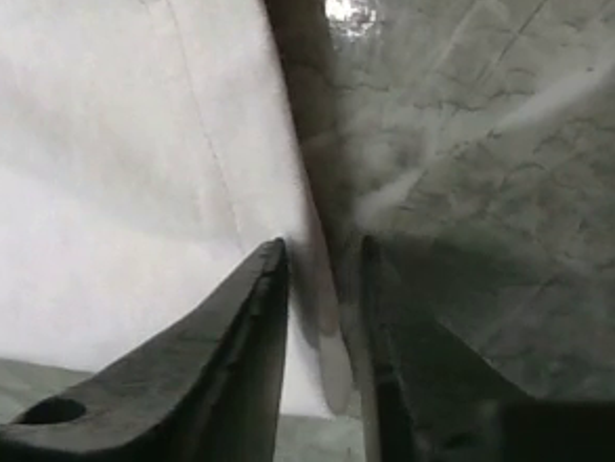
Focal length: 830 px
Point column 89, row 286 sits 0.187 meters from the camera.
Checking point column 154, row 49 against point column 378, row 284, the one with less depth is point column 378, row 284.
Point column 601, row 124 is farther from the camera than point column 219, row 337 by 0.023 meters.
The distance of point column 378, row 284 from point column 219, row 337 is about 0.029 meters.
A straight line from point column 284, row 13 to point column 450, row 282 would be 0.056 meters long.
